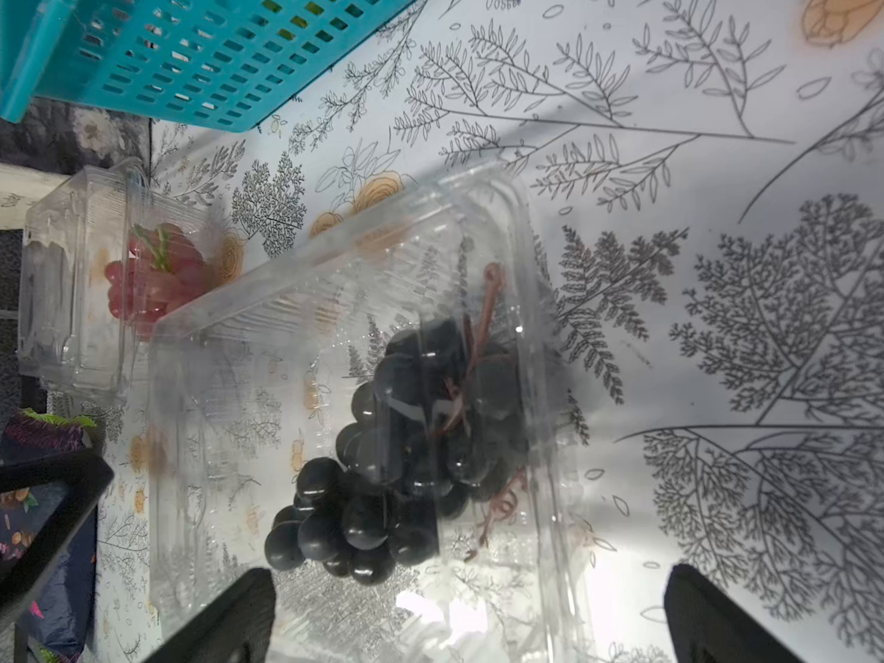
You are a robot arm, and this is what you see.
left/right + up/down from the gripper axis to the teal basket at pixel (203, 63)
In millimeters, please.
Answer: left by 131 millimeters, then up by 122 millimeters
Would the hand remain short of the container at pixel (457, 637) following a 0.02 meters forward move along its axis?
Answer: yes
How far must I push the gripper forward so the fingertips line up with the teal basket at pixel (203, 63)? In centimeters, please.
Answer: 17.5 centimeters
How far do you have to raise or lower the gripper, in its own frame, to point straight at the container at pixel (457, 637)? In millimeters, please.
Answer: down by 84 millimeters
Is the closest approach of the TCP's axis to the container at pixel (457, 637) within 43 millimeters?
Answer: no
